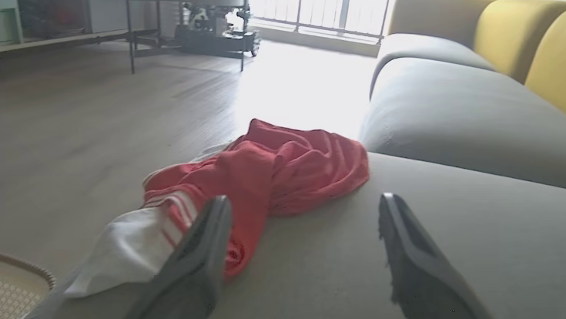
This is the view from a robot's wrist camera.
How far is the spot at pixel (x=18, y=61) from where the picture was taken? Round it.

approx. 228 cm

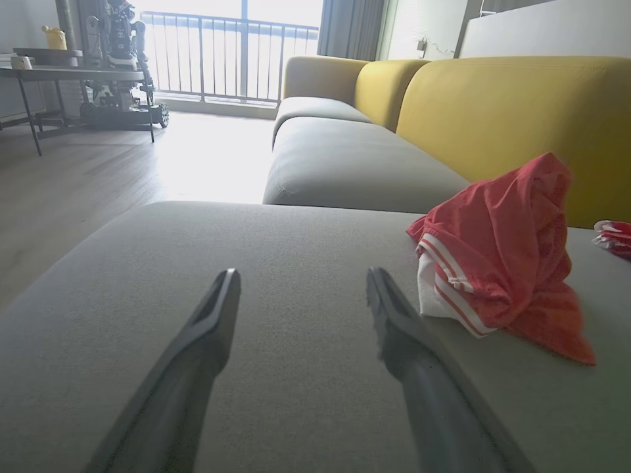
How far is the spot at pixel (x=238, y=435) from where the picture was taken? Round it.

approx. 20 cm

